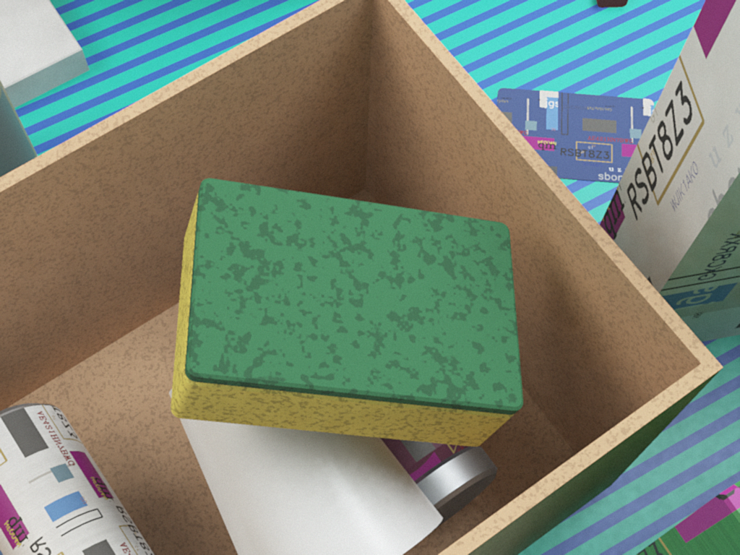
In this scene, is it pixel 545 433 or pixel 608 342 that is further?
pixel 545 433

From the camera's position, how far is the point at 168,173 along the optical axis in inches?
17.84

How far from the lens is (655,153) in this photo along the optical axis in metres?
0.455

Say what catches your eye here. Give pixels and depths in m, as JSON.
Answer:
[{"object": "sponge", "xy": [345, 317], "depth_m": 0.372}]

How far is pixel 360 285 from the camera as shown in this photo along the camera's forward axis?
0.379 meters

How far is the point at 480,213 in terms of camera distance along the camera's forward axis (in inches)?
18.45

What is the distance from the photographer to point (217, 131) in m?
0.451

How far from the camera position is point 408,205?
1.780ft

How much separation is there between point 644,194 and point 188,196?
0.195m

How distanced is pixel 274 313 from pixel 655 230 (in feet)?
0.615

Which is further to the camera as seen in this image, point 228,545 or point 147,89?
point 147,89

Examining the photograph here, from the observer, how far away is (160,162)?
0.443 metres

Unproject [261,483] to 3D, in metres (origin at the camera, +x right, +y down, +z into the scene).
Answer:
(-0.039, 0.075, 0.407)

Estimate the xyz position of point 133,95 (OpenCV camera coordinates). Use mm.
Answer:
(-129, -100, 610)

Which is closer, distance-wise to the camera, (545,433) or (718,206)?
(718,206)

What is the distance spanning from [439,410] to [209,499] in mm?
184

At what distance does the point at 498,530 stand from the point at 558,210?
119 millimetres

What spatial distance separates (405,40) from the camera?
43.7cm
